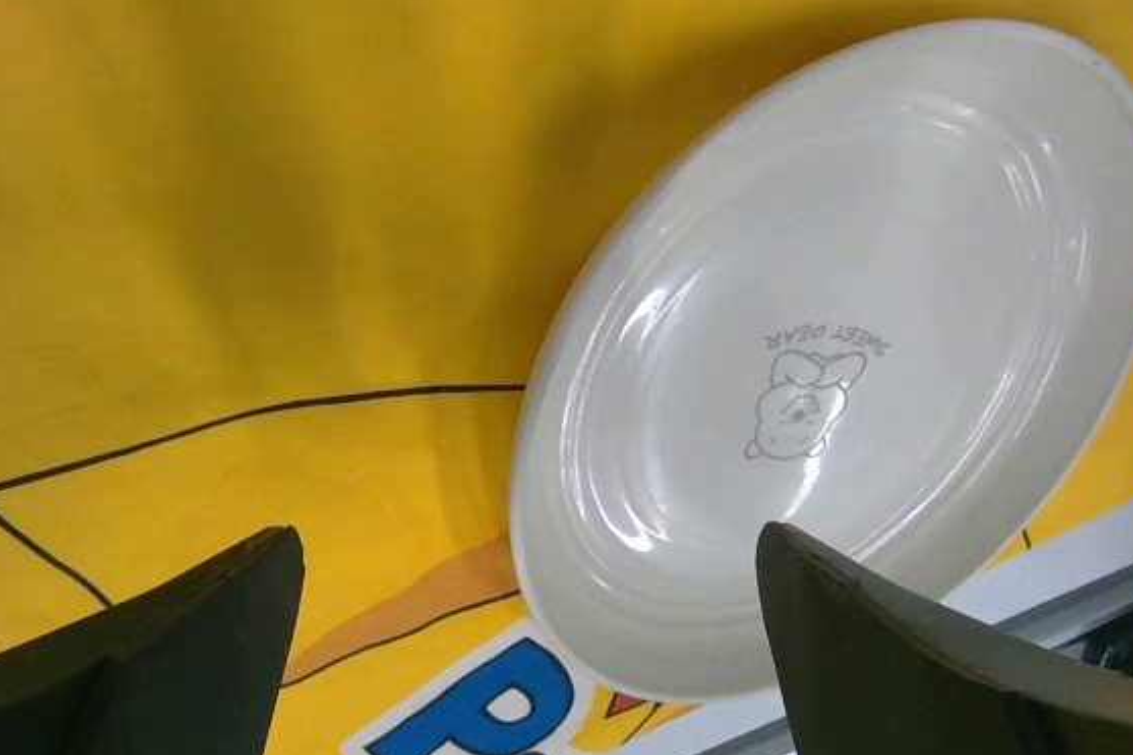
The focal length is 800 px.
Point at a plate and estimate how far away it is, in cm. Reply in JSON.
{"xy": [861, 326], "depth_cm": 22.1}
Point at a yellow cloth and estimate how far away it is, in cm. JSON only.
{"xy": [182, 190], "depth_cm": 14.8}
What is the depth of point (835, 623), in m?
0.110
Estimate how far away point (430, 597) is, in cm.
22.3
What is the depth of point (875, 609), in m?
0.099
